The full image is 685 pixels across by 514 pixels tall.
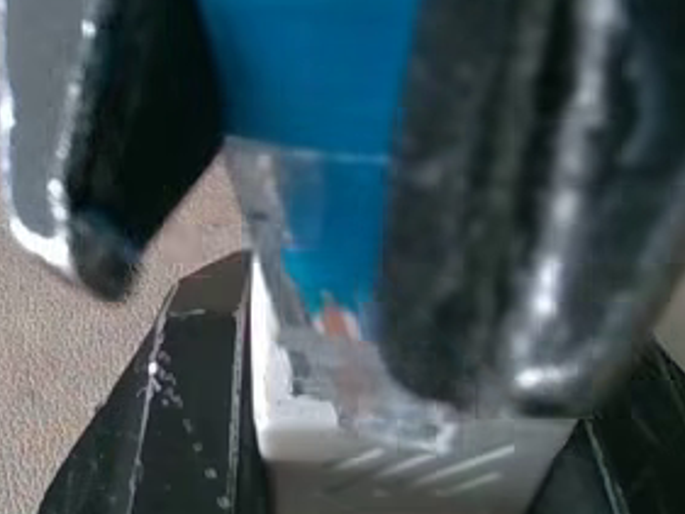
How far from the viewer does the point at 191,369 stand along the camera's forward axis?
79 millimetres

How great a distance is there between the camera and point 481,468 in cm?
7.2

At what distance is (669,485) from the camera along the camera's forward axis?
0.066m

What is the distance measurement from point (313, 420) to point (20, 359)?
1.64 inches

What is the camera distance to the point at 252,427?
0.237 ft

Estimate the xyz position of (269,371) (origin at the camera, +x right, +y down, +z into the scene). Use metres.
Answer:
(-0.005, 0.008, 0.070)

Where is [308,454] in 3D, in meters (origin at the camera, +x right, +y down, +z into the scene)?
(-0.003, 0.014, 0.070)

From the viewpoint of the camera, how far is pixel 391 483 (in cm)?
7.3

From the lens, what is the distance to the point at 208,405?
0.074 metres

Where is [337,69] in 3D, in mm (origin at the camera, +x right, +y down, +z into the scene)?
(0, -10, 49)

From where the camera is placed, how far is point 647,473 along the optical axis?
0.218ft

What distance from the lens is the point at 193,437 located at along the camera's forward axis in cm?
7.1

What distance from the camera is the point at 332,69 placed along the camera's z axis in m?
0.049
